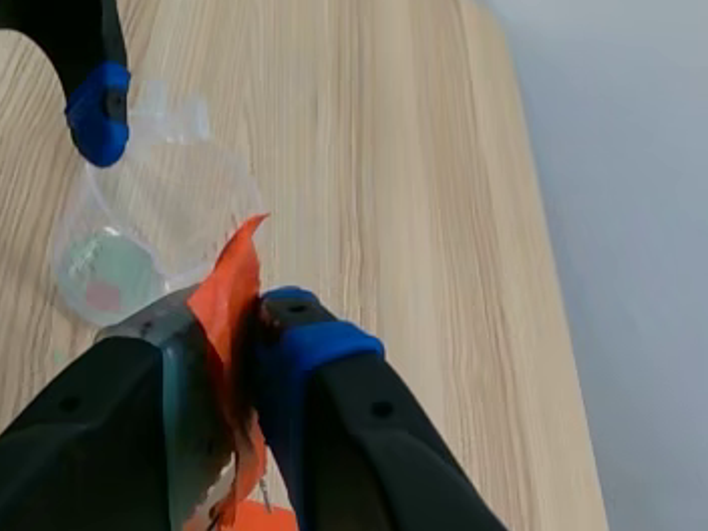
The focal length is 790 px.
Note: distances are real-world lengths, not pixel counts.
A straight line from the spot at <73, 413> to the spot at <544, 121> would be 0.932 meters long.
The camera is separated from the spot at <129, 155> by 0.484 meters.
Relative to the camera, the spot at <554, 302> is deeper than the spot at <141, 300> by 0.254 meters.
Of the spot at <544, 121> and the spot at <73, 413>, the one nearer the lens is the spot at <73, 413>.
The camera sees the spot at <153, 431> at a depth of 0.096 meters.
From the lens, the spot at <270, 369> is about 0.111 meters away.
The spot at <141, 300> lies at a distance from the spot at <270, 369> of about 0.335 meters.
